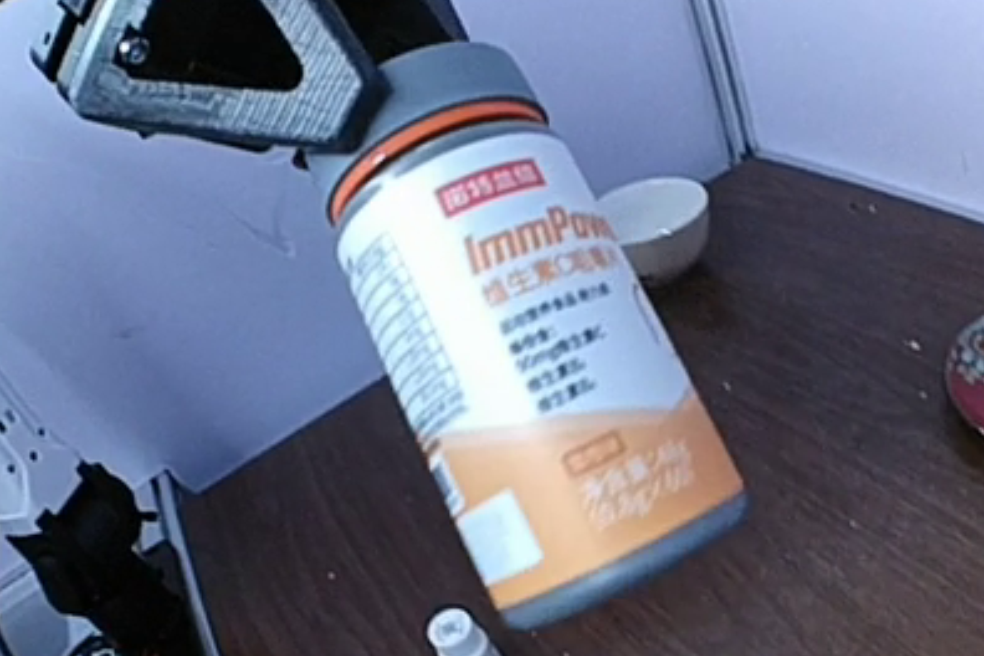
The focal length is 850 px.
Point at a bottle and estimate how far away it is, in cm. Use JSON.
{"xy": [582, 470], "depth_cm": 14.1}
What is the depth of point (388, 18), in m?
0.21
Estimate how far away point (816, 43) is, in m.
0.78
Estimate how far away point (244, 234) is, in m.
0.72
